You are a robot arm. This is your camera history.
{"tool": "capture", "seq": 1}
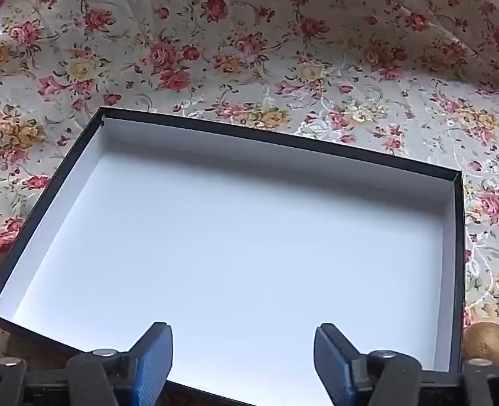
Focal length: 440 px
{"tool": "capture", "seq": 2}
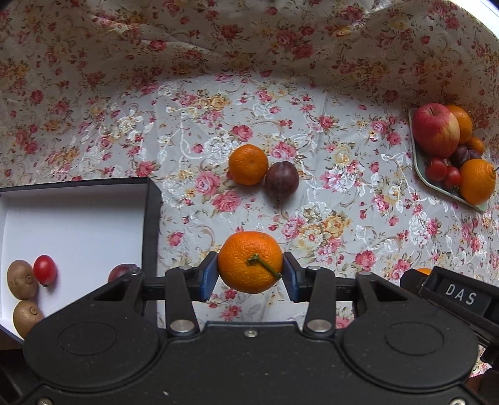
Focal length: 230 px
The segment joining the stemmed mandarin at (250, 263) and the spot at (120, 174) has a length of 20.8 cm.
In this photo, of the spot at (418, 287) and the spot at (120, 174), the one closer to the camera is the spot at (418, 287).
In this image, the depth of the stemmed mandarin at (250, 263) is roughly 12.6 cm.
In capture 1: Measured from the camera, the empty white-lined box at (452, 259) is 29.1 cm away.
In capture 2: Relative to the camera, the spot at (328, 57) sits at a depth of 26.0 cm.
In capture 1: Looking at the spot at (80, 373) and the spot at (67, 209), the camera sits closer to the spot at (80, 373).
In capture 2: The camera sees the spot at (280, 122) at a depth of 27.1 cm.
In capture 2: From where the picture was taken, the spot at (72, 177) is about 24.6 cm away.
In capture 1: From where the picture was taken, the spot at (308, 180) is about 36.2 cm away.
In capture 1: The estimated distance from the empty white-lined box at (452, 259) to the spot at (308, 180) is 13.3 cm.
